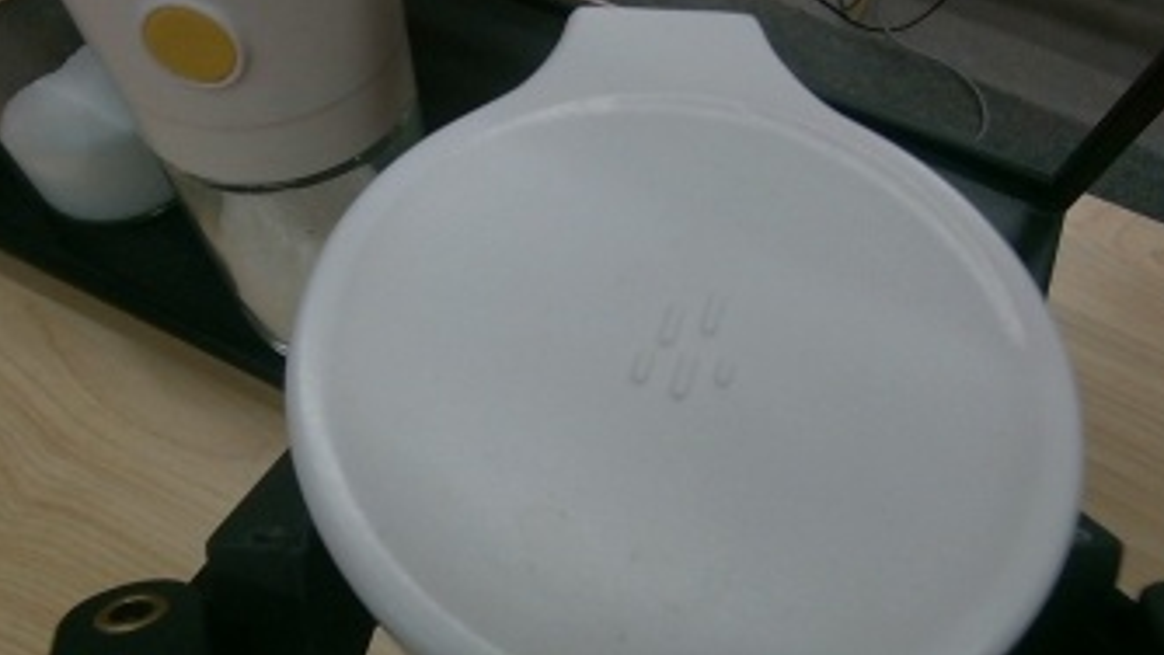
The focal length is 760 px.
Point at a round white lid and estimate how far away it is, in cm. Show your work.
Location: (688, 416)
Opposite edges: (291, 374), (1074, 485)
Size in the image = √((1074 - 291)² + (485 - 374)²) = 791 px
Actual size ≈ 7.0 cm
Distance = focal length × actual size / size in the image = 760 × 7.0 / 791 = 6.7 cm
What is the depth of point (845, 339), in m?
0.07
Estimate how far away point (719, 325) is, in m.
0.07
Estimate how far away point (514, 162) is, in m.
0.08
